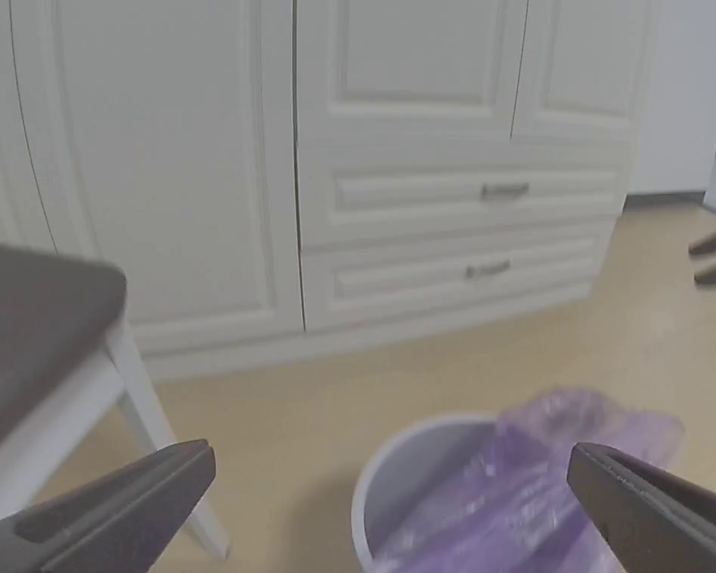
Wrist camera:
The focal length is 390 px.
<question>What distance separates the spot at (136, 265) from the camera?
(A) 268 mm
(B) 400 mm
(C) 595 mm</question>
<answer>(C) 595 mm</answer>
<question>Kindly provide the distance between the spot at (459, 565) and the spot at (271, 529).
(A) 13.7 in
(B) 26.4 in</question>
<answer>(A) 13.7 in</answer>
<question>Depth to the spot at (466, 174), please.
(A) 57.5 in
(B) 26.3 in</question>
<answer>(B) 26.3 in</answer>
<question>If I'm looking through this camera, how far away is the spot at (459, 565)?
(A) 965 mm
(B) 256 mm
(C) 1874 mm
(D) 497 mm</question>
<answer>(B) 256 mm</answer>
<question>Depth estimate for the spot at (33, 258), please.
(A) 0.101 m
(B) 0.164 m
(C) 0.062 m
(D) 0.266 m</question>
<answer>(D) 0.266 m</answer>
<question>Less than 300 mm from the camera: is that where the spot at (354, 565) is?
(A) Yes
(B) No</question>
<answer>(B) No</answer>
